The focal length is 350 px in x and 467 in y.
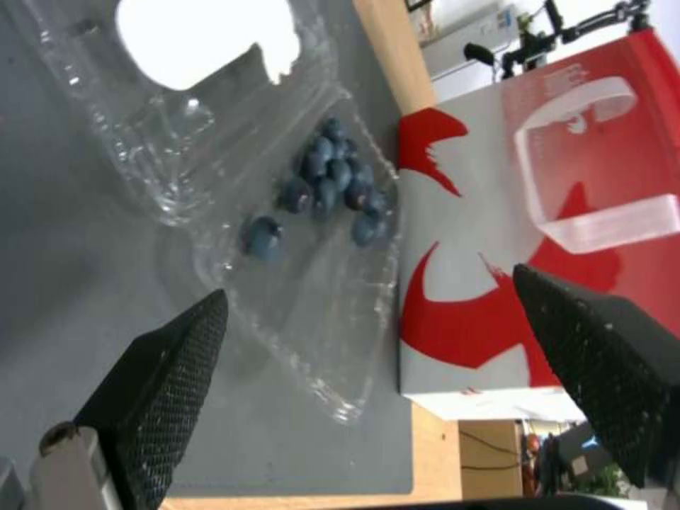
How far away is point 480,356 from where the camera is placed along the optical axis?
0.343 metres

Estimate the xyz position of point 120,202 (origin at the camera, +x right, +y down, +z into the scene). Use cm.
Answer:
(-9.0, -1.8, 14.2)

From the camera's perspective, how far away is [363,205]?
0.278 metres

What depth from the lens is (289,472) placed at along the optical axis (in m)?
0.211

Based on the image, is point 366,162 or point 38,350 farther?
point 366,162

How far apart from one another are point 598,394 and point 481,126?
37.0 centimetres

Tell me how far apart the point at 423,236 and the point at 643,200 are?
0.199 m

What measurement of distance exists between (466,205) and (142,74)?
0.327m

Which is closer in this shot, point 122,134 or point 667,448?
point 667,448

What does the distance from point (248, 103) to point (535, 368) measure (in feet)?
0.983

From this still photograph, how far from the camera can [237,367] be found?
0.608 feet

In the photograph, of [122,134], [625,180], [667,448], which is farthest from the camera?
[625,180]

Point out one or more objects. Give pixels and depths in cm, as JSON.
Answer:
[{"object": "white label", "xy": [206, 43], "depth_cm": 16.3}]

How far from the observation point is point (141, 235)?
0.485 feet

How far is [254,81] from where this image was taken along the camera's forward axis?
0.226 meters

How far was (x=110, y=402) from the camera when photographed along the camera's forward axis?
0.073 metres

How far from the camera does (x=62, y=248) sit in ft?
0.402

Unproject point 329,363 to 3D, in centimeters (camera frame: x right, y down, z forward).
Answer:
(-0.7, 5.9, 26.1)
